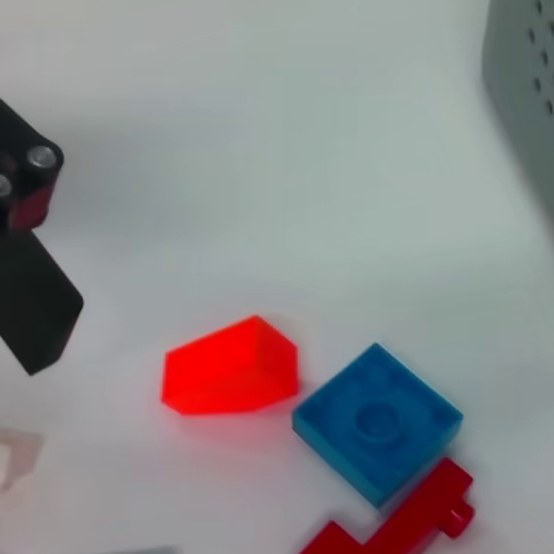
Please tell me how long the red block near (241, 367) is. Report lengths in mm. 37
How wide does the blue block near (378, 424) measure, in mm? 33
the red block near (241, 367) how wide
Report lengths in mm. 22
